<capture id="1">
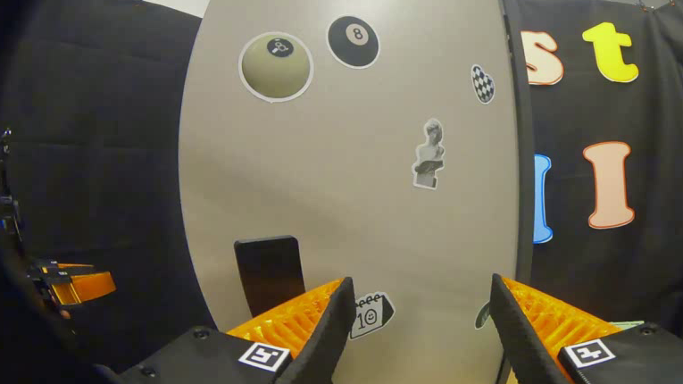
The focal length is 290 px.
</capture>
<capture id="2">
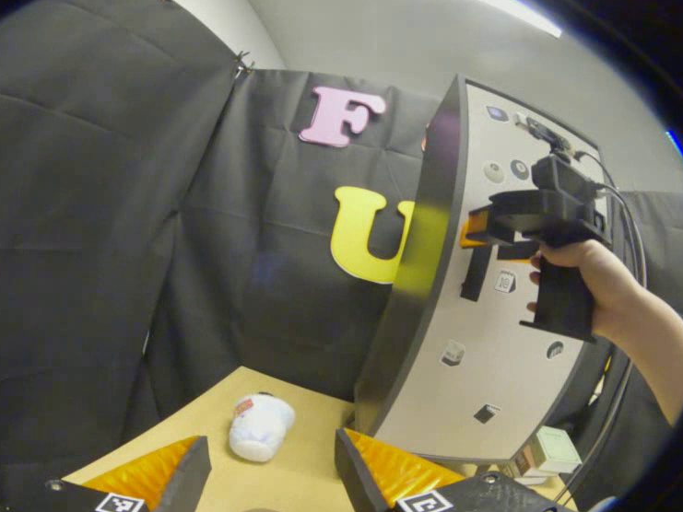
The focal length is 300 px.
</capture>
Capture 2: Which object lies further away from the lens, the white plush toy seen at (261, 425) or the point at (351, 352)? Comparing the point at (351, 352) and the white plush toy seen at (261, 425), the more distant object is the point at (351, 352).
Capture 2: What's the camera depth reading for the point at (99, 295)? Measured from the camera, the point at (99, 295) is 60.0 cm away.
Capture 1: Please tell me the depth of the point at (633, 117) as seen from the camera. The camera sees the point at (633, 117) at a depth of 53.2 cm.
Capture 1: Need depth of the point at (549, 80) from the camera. From the lens, the point at (549, 80) is about 66.1 cm away.
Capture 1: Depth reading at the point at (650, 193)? The point at (650, 193) lies at roughly 51.5 cm from the camera.
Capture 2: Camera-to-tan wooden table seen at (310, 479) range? The tan wooden table seen at (310, 479) is at a depth of 43.2 cm.
